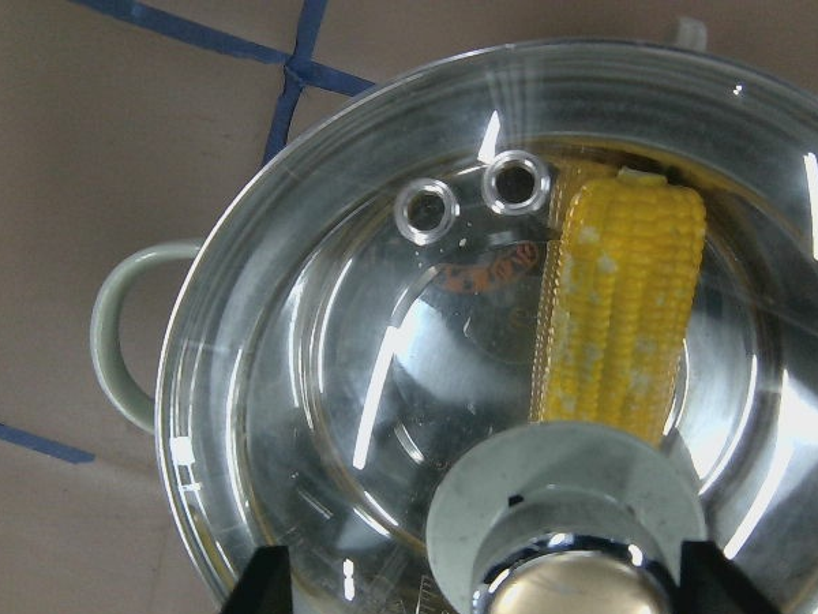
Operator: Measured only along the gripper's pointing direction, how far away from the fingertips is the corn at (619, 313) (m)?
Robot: 0.064
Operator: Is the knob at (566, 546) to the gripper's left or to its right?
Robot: right
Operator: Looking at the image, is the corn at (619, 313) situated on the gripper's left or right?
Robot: right
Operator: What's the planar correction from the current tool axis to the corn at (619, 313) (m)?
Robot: right: 0.052, up: 0.056
